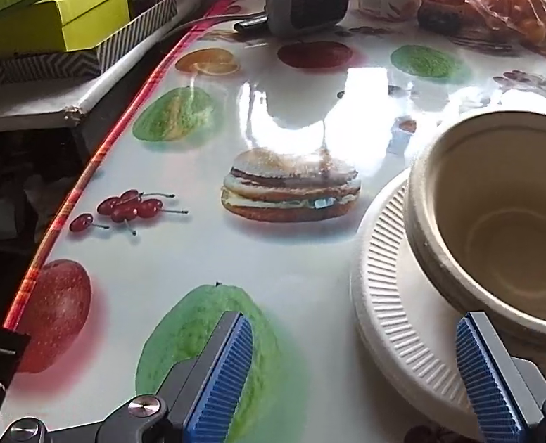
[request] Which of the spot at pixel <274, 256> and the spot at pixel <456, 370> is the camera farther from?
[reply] the spot at pixel <274, 256>
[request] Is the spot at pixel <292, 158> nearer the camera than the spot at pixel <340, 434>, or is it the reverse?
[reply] the spot at pixel <340, 434>
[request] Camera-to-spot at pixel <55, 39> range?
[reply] 17.6 inches
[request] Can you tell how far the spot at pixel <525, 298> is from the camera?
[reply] 6.9 inches
